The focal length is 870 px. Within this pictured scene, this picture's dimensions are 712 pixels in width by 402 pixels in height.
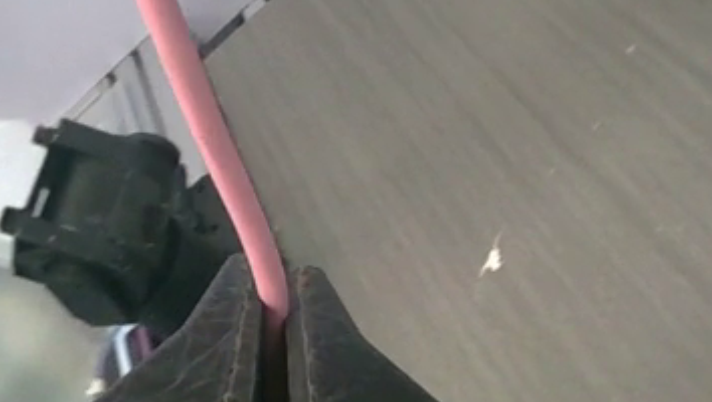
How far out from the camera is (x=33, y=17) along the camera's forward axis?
2.263 ft

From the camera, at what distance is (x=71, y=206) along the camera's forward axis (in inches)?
16.10

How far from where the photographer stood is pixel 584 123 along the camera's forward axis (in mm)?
440

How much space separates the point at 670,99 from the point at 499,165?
0.289 ft

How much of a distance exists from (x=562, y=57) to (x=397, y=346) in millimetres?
176

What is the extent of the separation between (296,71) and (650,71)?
24.9 cm

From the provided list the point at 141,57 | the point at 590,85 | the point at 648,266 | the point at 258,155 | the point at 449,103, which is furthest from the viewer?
the point at 141,57

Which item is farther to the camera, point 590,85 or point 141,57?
point 141,57

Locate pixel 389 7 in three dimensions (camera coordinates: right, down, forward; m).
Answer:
(0.021, -0.128, 0.573)

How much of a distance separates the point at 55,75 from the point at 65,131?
13.54 inches

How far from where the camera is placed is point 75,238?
399mm

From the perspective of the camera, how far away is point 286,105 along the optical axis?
0.586 metres

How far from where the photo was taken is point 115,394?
0.289ft

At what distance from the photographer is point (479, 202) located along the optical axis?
45.3cm

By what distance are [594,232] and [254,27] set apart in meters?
0.343

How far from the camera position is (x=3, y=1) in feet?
2.202

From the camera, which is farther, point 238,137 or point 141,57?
point 141,57

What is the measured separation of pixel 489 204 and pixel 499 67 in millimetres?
87

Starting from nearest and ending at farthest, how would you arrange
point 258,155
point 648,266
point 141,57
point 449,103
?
1. point 648,266
2. point 449,103
3. point 258,155
4. point 141,57

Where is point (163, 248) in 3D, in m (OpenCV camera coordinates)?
(-0.099, 0.024, 0.440)

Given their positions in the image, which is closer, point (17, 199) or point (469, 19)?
point (17, 199)

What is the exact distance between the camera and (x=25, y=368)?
0.612 metres

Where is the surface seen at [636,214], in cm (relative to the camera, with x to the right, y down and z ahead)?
(12.4, 0.6, 39.9)
